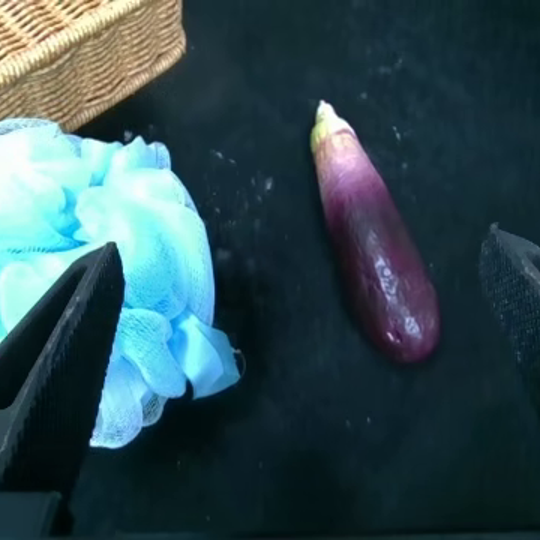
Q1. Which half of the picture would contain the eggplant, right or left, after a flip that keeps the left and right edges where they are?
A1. right

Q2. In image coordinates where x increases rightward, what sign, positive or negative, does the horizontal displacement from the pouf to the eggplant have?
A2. positive

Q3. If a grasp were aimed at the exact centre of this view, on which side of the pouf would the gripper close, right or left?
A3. right

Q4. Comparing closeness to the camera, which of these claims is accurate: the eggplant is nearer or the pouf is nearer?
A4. the pouf is nearer

